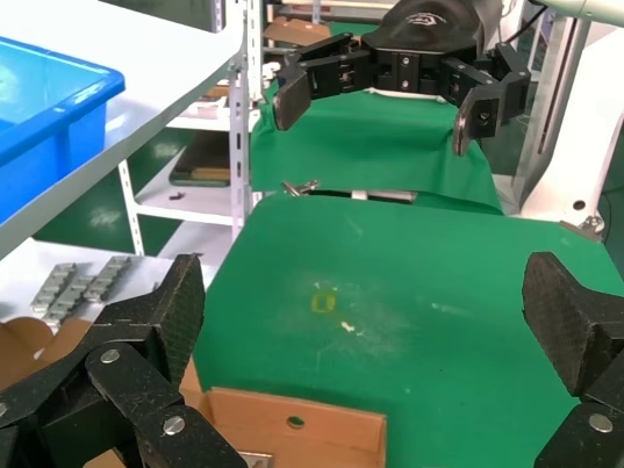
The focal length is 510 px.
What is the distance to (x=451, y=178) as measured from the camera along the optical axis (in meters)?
1.354

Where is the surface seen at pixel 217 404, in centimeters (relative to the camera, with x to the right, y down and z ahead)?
(-9.4, 17.2, 50.9)

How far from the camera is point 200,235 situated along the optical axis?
2.259 m

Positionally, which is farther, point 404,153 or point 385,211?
point 404,153

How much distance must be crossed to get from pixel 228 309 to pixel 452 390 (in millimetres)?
302

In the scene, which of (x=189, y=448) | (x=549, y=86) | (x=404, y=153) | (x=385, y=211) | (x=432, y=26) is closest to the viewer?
(x=189, y=448)

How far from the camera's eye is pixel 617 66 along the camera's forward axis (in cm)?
163.2

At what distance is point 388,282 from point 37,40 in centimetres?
56.6

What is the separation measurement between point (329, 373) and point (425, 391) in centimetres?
11.2

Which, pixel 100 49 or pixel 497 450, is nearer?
pixel 497 450

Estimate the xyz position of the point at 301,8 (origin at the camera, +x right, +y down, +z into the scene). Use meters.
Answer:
(-0.056, -1.272, 2.850)

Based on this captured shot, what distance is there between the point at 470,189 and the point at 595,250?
54.8cm

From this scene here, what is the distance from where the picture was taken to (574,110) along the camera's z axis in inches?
68.85

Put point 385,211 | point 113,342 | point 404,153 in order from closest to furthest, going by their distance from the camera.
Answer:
point 113,342 < point 385,211 < point 404,153

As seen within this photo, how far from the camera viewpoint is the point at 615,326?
118 mm

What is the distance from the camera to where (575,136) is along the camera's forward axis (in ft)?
5.881

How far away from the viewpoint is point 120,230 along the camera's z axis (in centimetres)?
217.5

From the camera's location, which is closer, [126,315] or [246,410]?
[126,315]

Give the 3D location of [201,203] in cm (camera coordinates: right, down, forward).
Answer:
(-39.4, -10.8, 182.9)

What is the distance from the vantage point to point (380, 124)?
1.373 metres

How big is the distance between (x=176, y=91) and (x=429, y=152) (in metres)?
0.943

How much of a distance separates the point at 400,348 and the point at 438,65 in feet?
1.215

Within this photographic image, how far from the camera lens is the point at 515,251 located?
2.615ft
